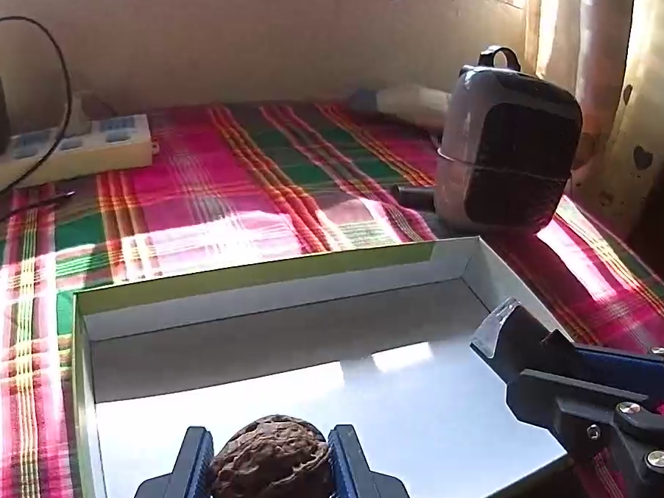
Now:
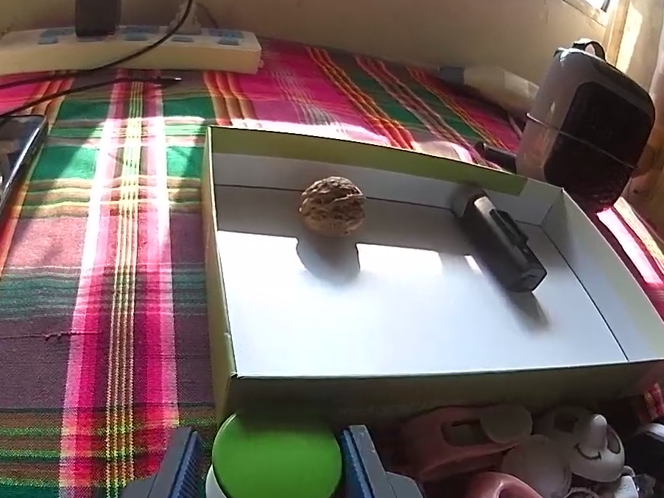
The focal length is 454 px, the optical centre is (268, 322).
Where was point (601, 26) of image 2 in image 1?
[517, 10]
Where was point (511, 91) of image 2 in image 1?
[429, 108]
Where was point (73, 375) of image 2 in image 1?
out of view
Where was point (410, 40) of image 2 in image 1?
[316, 74]
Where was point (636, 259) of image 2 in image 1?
[583, 273]
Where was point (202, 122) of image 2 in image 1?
[91, 251]
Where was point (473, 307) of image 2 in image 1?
[379, 421]
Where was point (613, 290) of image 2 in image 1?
hidden
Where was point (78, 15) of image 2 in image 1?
out of view
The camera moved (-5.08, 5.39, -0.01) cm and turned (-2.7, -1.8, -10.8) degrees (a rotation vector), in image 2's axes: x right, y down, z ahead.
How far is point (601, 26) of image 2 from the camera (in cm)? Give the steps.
In image 1: (517, 10)
Lens distortion: too large to triangulate
Estimated depth ≈ 46.6 cm
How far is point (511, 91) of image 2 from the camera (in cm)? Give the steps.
In image 1: (429, 108)
Lens distortion: too large to triangulate
Estimated depth ≈ 44.1 cm
